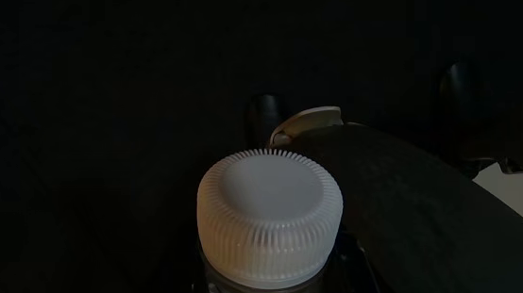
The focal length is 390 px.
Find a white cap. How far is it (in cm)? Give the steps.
Pixel: (269, 204)
Edges: (197, 219), (340, 219)
Span in the image = 340 - 197 = 143 px
Actual span ~ 2.9 cm
Depth = focal length * actual span / span in the image = 390 * 2.9 / 143 = 7.9 cm
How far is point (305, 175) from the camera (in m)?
0.080
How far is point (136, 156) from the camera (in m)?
0.592
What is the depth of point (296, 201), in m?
0.074
